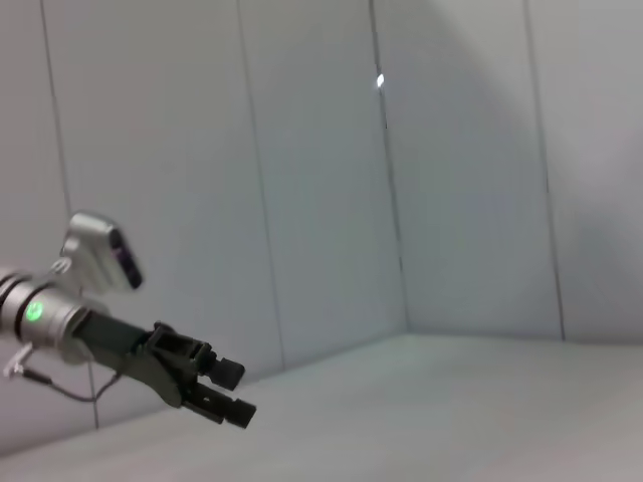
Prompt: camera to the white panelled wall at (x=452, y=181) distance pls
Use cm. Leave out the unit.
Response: 132.4

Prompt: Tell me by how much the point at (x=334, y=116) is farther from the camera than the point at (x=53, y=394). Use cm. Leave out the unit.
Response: 43.5

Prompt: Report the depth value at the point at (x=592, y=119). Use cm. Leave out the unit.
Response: 109.5

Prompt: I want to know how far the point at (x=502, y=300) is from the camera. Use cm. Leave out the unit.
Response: 127.1

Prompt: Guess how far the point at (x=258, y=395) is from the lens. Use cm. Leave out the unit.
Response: 104.1

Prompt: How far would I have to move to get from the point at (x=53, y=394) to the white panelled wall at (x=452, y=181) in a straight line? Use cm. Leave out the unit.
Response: 87.1

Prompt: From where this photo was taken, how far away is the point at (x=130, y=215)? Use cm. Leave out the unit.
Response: 101.3

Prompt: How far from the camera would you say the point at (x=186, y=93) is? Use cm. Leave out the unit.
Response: 111.0

